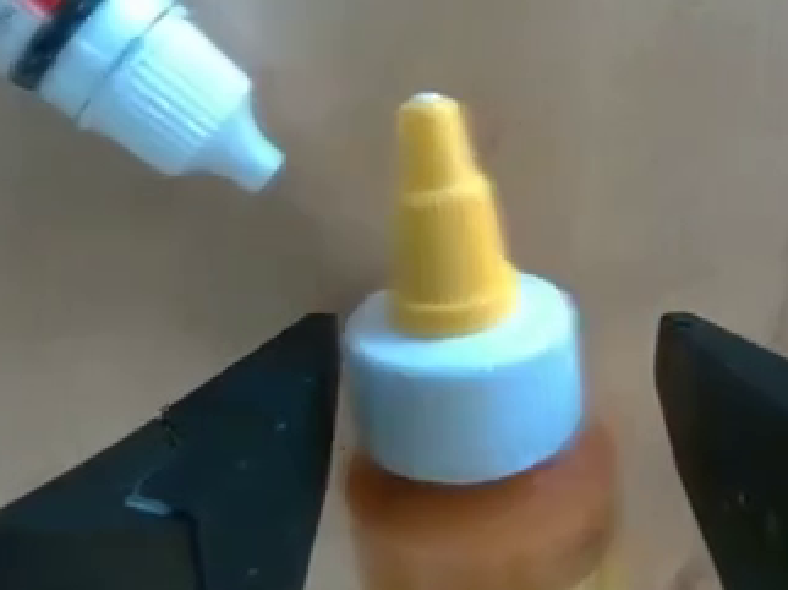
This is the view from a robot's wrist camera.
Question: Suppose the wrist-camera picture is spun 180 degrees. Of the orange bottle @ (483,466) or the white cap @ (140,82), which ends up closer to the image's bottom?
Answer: the white cap

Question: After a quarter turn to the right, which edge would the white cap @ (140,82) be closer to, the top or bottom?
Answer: top

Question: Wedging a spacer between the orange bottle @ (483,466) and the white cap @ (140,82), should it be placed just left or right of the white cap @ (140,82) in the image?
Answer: right

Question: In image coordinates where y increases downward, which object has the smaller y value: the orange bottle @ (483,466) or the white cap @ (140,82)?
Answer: the white cap

